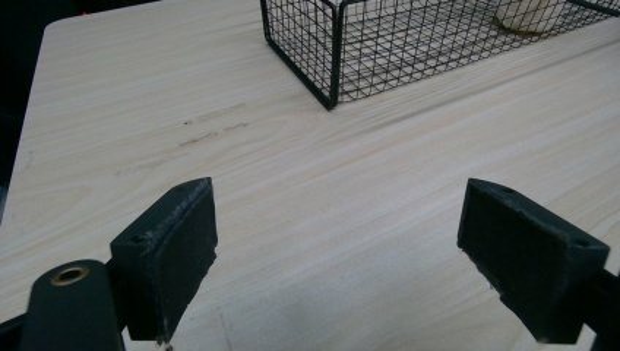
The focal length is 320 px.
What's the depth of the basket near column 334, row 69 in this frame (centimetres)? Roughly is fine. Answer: 23 cm
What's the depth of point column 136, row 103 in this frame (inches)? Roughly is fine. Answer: 11 in
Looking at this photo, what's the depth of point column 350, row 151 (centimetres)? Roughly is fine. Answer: 23 cm
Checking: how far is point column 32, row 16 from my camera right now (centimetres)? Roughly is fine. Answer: 106 cm
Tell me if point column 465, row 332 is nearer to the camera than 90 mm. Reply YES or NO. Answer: NO
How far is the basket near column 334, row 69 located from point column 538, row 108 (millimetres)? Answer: 164 mm
